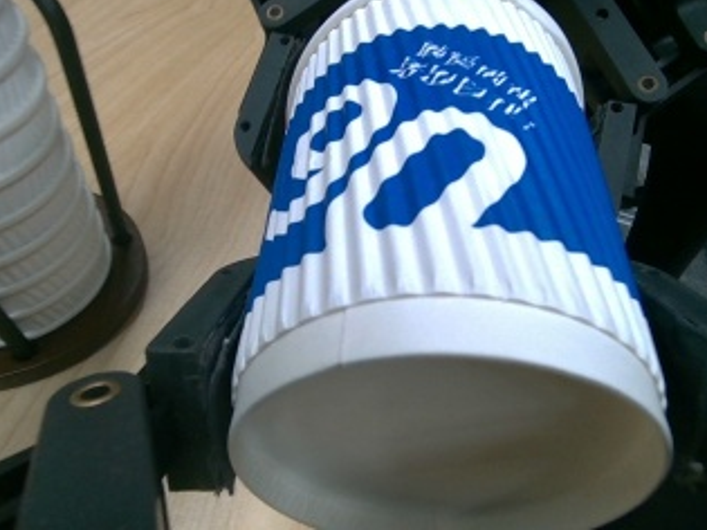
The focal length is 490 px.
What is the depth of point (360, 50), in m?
0.08
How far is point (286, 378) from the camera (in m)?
0.06
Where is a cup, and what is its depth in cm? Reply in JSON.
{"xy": [450, 389], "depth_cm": 5.6}
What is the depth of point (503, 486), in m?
0.07
